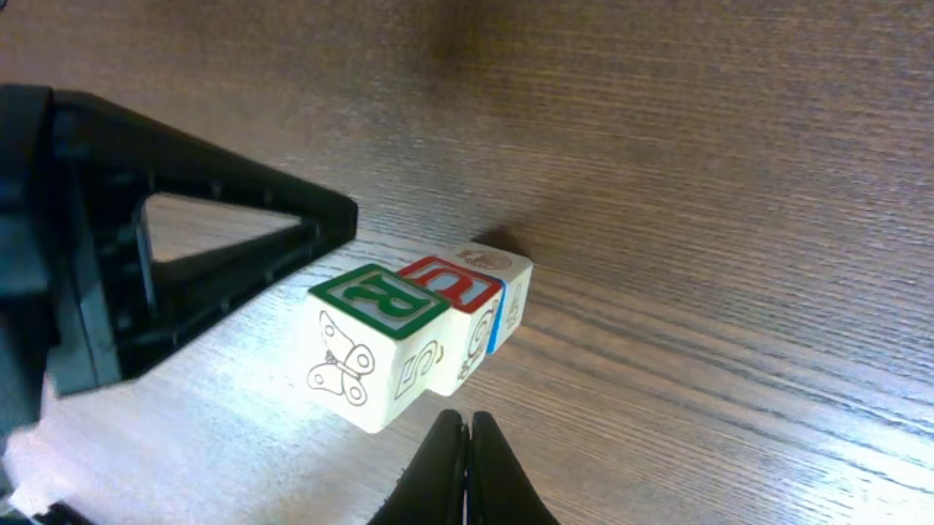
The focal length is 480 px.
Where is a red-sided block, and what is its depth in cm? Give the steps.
Pixel: (464, 286)
Edges: (406, 268), (488, 298)
Apparent span = √((488 − 406)² + (298 − 268)²) = 87 px
True span ≈ 2.8 cm
Depth = focal length × true span ÷ apparent span = 480 × 2.8 ÷ 87 = 15.4 cm
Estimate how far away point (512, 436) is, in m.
0.214
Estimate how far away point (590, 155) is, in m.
0.169
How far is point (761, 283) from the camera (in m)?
0.156
